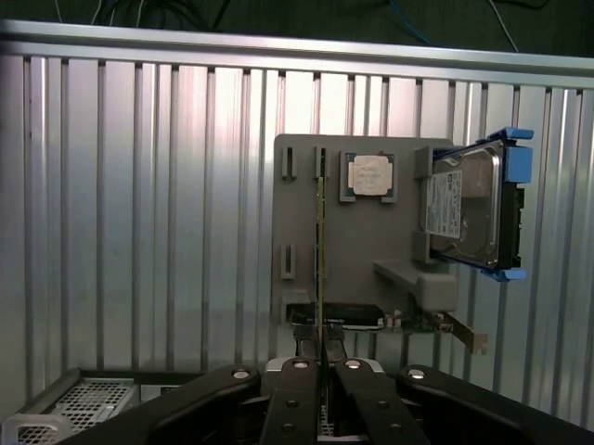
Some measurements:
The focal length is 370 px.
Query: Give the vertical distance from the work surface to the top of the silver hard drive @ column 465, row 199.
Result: Roughly 15.4cm.
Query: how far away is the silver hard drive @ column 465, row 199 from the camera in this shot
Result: Roughly 31.7cm.
